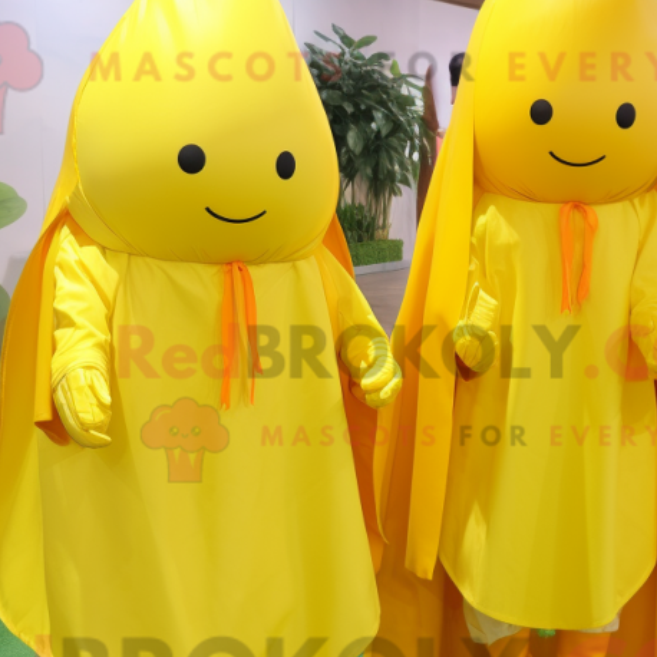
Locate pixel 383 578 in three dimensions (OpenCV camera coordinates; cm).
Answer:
(11, 49, 187)

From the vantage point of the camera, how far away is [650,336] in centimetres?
162

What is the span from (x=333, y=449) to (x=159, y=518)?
0.28 meters

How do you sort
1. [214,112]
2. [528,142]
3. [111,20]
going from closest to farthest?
[214,112], [528,142], [111,20]

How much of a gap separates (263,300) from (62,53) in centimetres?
226

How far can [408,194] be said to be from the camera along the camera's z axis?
4.91m

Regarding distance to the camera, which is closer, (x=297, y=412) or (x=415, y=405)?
(x=297, y=412)

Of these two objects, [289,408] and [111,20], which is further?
[111,20]

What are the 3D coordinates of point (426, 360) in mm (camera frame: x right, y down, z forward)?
(177, 58, 1725)

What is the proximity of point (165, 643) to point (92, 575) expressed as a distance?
140 mm

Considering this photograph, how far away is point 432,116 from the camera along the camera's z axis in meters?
4.88

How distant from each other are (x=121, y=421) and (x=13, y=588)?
0.37 metres

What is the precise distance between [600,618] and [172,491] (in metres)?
0.80

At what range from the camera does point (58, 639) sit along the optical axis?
1.39m

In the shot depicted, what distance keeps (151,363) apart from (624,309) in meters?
0.83

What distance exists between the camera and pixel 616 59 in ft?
5.15

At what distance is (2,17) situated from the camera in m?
3.14

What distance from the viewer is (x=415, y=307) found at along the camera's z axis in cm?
178

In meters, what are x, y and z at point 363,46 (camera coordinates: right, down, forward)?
(0.17, -1.34, 4.69)

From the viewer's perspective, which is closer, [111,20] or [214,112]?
[214,112]

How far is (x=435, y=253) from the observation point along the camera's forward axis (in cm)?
171

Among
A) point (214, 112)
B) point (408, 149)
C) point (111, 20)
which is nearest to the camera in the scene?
point (214, 112)

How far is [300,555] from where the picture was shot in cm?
144
